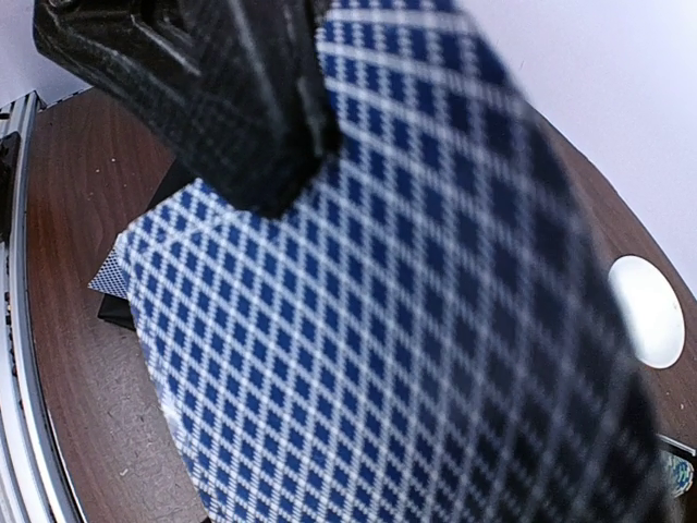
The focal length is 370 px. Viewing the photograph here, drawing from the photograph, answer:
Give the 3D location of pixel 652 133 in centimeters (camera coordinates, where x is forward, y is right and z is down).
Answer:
(35.5, 39.3, -16.4)

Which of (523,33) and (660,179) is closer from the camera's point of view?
(660,179)

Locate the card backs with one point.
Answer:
[381,328]

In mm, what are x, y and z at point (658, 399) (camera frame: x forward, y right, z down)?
(281, 326, 150)

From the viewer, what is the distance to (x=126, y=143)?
0.363 meters

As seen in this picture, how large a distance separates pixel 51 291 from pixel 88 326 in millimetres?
62

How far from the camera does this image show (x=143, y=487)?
8.02 inches

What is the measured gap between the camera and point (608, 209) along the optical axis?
409mm

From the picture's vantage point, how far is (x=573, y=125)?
0.461m

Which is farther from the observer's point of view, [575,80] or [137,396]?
[575,80]

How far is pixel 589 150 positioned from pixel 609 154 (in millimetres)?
33

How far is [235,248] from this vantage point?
47 millimetres

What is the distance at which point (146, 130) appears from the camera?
37.6 cm

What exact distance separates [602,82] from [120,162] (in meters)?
0.621

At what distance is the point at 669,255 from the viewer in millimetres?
386

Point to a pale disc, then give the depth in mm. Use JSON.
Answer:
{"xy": [648, 311], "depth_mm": 298}

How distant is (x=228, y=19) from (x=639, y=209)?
56.6cm

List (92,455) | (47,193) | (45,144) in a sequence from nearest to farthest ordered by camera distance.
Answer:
(92,455)
(47,193)
(45,144)

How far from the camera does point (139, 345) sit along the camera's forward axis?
257 mm
